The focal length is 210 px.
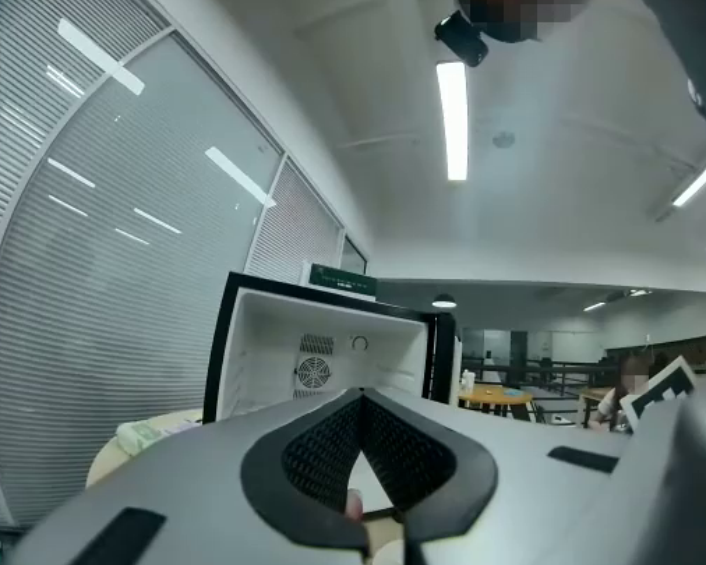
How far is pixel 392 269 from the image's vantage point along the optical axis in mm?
3012

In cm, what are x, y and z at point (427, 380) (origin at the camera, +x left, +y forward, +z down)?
(-15.7, 40.5, 20.5)

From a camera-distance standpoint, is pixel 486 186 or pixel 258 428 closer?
pixel 258 428

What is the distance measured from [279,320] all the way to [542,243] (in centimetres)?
326.1

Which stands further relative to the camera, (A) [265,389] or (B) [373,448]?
(A) [265,389]

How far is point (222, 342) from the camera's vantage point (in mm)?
296

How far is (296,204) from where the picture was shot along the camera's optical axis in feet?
5.274

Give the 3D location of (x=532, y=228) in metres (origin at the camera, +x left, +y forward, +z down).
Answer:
(-2.441, 2.321, -0.754)

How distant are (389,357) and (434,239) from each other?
2.713m

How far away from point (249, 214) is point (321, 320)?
3.426 feet

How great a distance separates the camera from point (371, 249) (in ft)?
10.393

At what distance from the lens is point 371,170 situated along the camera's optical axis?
2652 millimetres

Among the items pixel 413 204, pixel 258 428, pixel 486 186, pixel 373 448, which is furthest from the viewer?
pixel 413 204

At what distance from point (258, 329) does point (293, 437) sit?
491mm

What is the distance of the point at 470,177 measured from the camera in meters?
2.320

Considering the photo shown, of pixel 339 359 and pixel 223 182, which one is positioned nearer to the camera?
pixel 339 359

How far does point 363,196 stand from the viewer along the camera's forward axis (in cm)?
282.2

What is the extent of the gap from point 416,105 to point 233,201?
200.8cm

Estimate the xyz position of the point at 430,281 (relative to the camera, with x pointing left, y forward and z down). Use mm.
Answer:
(-1073, 2820, -21)

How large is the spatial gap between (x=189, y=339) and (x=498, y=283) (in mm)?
3172

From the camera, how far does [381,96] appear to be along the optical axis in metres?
1.742

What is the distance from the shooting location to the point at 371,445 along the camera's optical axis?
0.090 m

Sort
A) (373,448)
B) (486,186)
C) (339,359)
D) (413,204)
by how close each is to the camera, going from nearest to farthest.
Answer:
1. (373,448)
2. (339,359)
3. (486,186)
4. (413,204)
